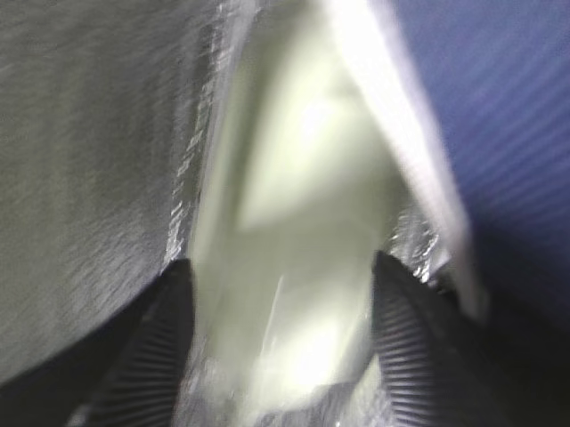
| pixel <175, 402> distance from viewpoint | 93 mm |
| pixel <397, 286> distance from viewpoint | 100 mm |
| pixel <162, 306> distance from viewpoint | 93 mm |
